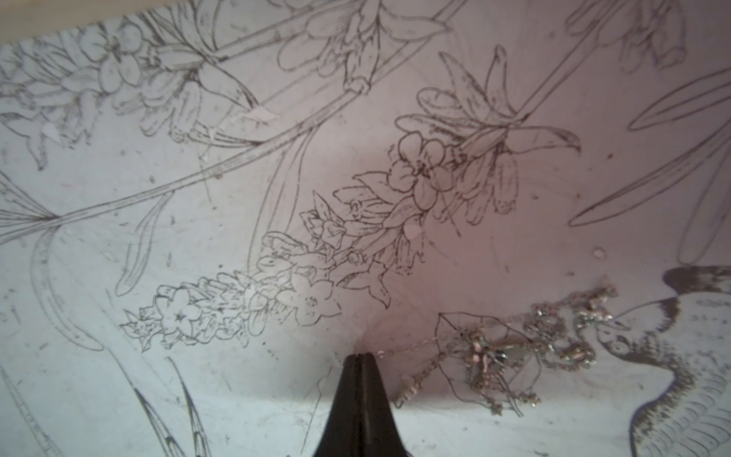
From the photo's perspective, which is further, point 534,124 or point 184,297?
point 184,297

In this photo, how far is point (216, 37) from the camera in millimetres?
77

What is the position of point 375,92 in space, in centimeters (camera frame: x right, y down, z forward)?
(0.5, -3.7, 7.8)

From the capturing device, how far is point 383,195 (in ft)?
0.276

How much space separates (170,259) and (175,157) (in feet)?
0.114

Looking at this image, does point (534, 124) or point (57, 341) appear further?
point (57, 341)

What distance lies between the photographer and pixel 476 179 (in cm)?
8.1

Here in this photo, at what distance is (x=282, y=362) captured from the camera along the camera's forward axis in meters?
0.100

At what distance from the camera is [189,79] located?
8.0cm

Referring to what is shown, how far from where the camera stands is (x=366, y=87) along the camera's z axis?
0.254 ft

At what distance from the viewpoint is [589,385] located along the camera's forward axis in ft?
0.306

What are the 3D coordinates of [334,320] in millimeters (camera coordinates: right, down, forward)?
(-9, 33, 95)

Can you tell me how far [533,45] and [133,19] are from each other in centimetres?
11.9

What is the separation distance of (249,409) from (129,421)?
5.6cm

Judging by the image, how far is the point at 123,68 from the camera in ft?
0.266

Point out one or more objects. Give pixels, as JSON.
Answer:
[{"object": "necklace", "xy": [514, 347]}]

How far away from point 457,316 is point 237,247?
0.082 metres
